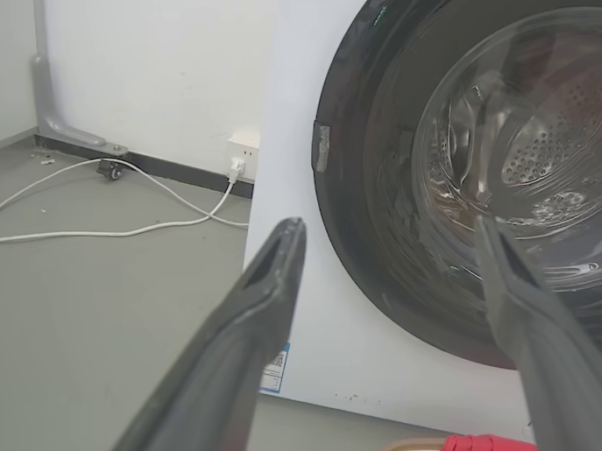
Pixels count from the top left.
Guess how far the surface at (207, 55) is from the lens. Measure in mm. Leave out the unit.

1083

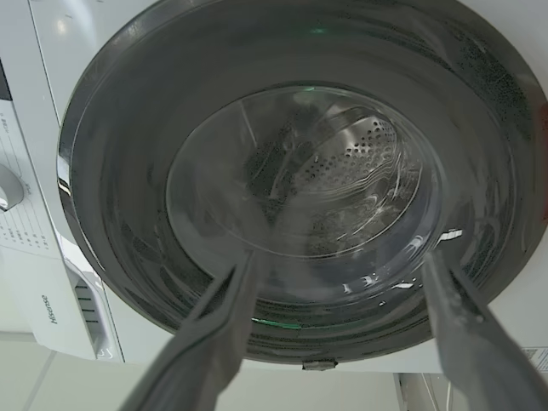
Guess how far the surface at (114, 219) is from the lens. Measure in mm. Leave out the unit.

449

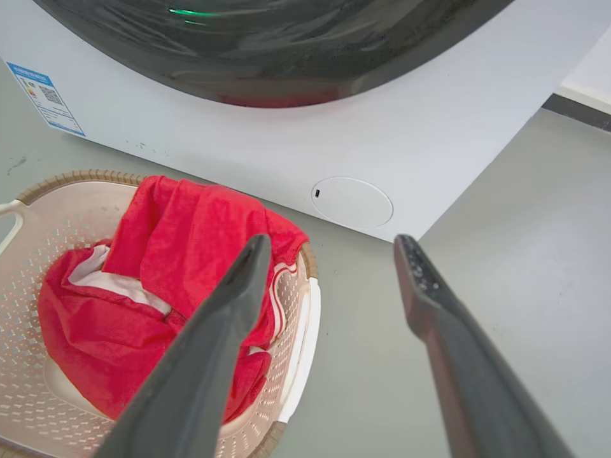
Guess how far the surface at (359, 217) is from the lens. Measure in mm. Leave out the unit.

461

